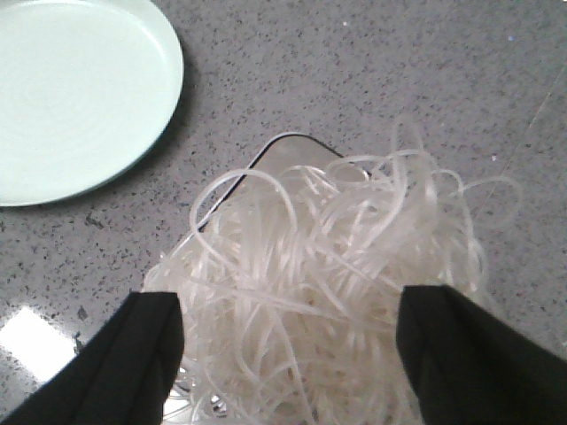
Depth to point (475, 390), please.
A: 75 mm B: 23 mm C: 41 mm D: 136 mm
A
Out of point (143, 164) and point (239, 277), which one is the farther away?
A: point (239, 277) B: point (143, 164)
B
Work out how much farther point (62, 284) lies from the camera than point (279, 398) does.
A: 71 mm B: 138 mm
A
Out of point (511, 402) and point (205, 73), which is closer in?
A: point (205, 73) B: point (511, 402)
B
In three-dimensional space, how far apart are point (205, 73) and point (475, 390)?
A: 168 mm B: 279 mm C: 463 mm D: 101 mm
B
